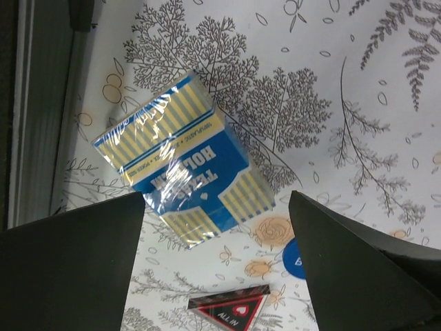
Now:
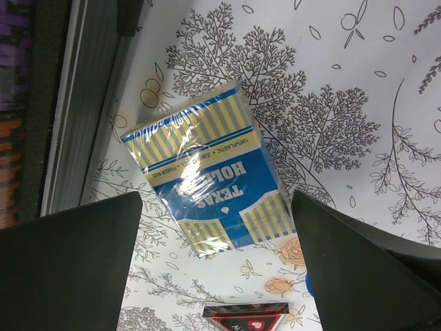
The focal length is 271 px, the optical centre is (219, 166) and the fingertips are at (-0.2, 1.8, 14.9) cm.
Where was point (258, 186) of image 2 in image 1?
[230, 167]
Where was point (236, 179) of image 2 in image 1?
[208, 164]
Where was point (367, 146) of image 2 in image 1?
[322, 122]
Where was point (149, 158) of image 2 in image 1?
[122, 158]
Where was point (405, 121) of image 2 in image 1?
[352, 95]
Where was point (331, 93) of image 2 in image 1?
[283, 75]
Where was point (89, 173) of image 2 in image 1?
[57, 175]
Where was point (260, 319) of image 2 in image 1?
[244, 303]
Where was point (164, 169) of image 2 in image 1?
[138, 166]
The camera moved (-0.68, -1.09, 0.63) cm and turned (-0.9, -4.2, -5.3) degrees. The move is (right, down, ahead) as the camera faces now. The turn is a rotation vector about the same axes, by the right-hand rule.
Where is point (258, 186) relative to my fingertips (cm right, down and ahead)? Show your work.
Same point in image 1: (230, 167)
Lens distortion: small
With the camera's turn undone = (230, 167) rotated by (0.9, 4.2, 5.3) degrees = (250, 165)
Shift in y = 165 - 186 = -21 px
Pixels from centre = 165 - 166 = -1 px
Depth = (focal length * move down - pixels from centre * move ahead) / shift = (271 * (-1.09) - (-1) * 0.63) / (-21) = (-295.39 - (-0.63)) / (-21) = -294.76 / (-21) = 14.0 cm
Right of the camera = (x - centre x) * depth / focal length = (258 - 219) * 14.0 / 271 = 2.0 cm
Down from the camera = (y - centre y) * depth / focal length = (186 - 166) * 14.0 / 271 = 1.0 cm
Offset = (right, down, depth) - fingertips = (2.0, 1.0, 14.0) - (-0.2, 1.8, 14.9) = (2.2, -0.8, -0.9) cm
Would the fingertips close on that exact spot? maybe
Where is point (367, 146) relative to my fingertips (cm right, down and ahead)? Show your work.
Same point in image 1: (322, 122)
Lens distortion: small
With the camera's turn undone = (322, 122) rotated by (0.9, 4.2, 5.3) degrees = (350, 127)
Shift in y = 127 - 146 = -19 px
Pixels from centre = 127 - 166 = -39 px
Depth = (focal length * move down - pixels from centre * move ahead) / shift = (271 * (-1.09) - (-39) * 0.63) / (-19) = (-295.39 - (-24.57)) / (-19) = -270.82 / (-19) = 14.3 cm
Right of the camera ~ 8.0 cm
Down from the camera ~ -1.1 cm
Offset = (right, down, depth) - fingertips = (8.0, -1.1, 14.3) - (-0.2, 1.8, 14.9) = (8.2, -2.9, -0.6) cm
Would the fingertips close on that exact spot? no
